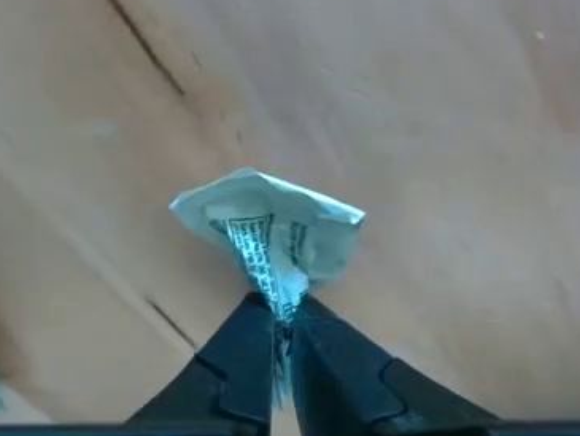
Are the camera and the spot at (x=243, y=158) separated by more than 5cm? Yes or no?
yes
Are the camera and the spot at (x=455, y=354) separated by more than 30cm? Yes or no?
no
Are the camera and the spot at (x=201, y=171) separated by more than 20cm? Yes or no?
no
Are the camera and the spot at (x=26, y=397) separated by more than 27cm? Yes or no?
no
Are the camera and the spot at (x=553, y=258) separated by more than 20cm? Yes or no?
no
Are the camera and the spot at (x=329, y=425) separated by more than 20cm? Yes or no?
no
